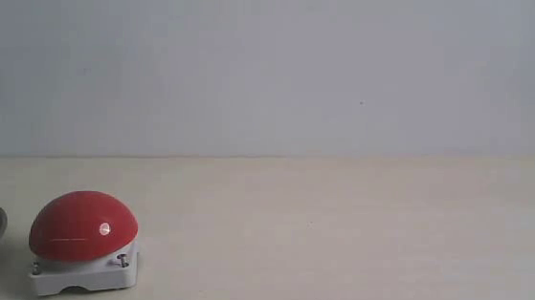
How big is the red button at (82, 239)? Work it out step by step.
Actual size ~ 8.6 cm
Endpoints: (80, 191), (86, 290)
Size in pixels = sqrt((86 - 80)**2 + (290 - 191)**2) = 99 px
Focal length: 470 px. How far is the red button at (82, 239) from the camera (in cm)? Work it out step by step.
Depth = focal length * actual size / size in pixels = 470 * 8.6 / 99 = 40.8 cm
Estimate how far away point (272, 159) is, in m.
0.68
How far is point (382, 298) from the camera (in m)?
0.42
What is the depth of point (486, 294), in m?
0.43
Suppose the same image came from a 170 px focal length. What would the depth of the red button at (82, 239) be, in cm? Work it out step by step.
Depth = focal length * actual size / size in pixels = 170 * 8.6 / 99 = 14.8 cm
